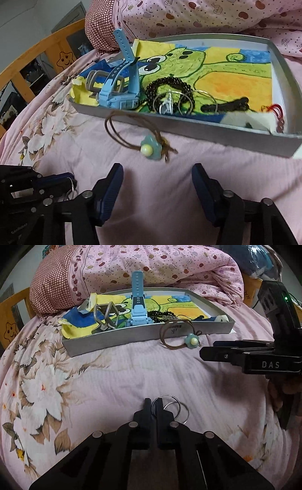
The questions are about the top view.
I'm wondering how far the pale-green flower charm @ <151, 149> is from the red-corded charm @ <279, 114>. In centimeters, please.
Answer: 14.9 centimeters
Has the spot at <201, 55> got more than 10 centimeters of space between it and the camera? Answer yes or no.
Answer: yes
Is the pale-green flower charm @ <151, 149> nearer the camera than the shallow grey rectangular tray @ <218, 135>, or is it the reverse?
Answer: the shallow grey rectangular tray
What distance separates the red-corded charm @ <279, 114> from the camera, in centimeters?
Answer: 11.3 centimeters
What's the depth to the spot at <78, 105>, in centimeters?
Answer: 23.1 centimeters
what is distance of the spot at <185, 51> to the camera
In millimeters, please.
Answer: 290 millimeters
